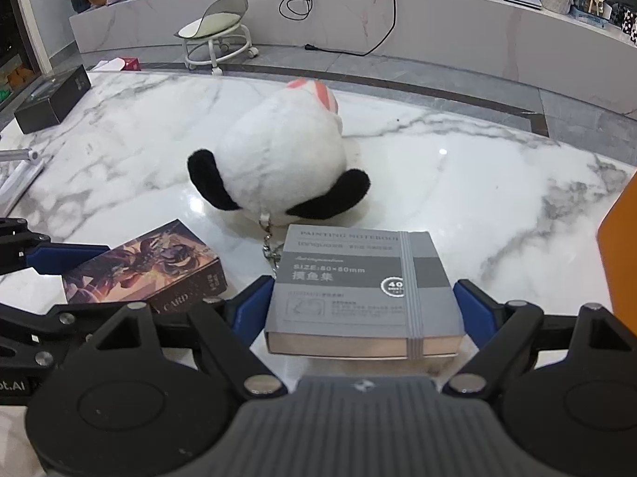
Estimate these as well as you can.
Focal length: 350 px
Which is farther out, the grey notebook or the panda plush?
panda plush
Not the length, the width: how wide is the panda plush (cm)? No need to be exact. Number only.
9
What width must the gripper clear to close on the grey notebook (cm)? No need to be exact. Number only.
7
